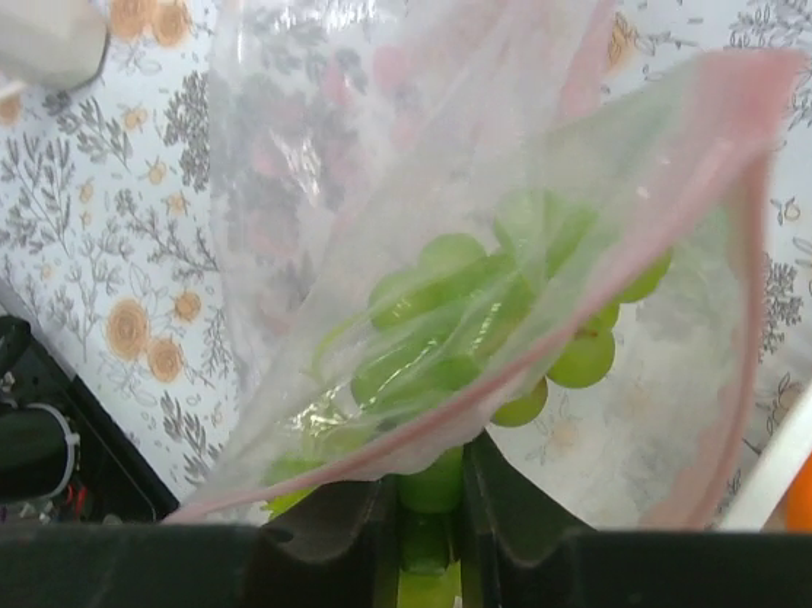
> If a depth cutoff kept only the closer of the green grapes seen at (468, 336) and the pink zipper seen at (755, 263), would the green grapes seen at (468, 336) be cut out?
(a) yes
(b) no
b
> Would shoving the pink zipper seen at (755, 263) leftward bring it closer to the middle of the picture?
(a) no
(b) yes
b
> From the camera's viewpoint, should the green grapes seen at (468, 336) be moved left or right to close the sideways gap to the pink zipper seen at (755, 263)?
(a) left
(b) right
b
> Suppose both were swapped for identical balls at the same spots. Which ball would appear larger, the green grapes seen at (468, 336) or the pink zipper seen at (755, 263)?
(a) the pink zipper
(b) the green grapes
b
